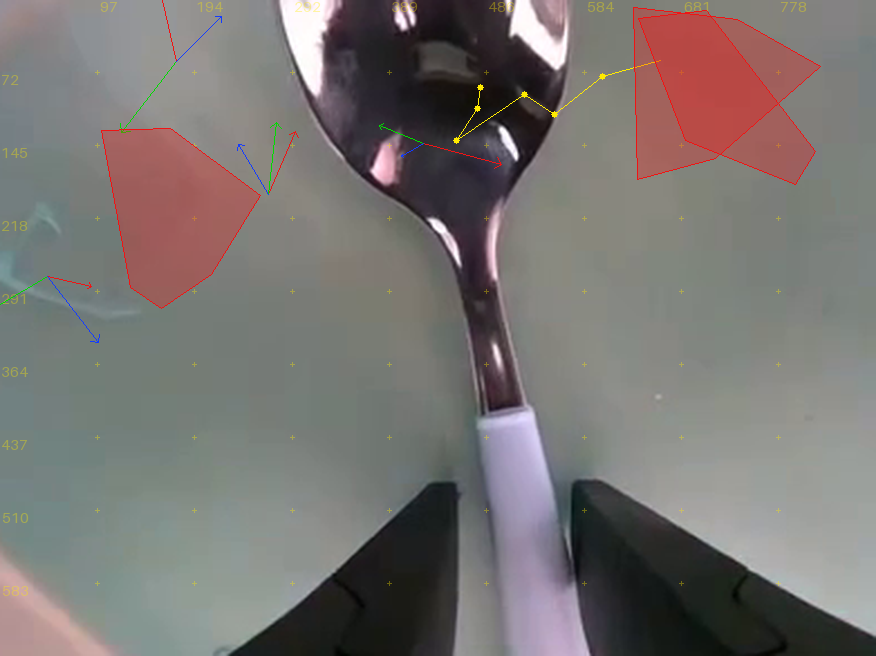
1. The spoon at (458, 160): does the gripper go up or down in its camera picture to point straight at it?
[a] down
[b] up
b
